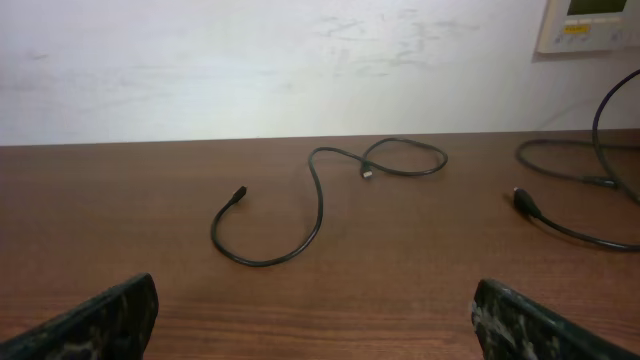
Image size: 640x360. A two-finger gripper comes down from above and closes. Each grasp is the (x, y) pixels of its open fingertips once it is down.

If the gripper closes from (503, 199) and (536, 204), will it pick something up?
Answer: Yes

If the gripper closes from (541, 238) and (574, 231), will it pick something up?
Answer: No

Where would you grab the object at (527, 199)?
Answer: [[515, 219], [550, 212]]

